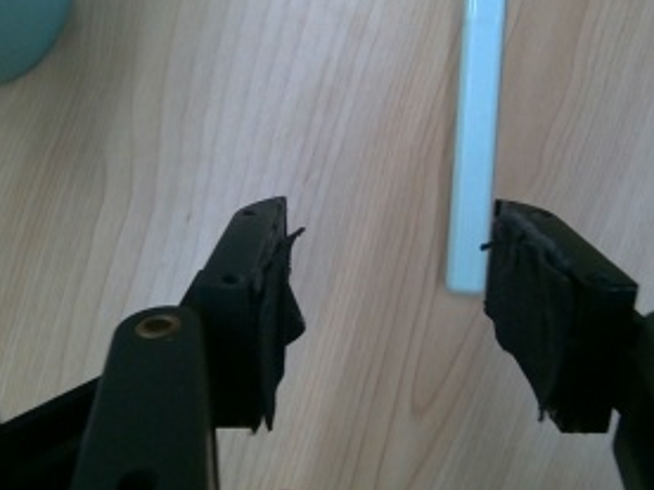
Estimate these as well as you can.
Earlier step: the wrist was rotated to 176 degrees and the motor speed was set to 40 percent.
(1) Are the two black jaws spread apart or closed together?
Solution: Spread apart
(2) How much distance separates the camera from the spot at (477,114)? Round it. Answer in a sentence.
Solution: The depth is 6 inches.
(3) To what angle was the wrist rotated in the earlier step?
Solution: 176 degrees
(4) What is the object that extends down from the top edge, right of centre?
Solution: It is a long, narrow, light blue bar-shaped object.
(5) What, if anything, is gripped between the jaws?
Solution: Nothing
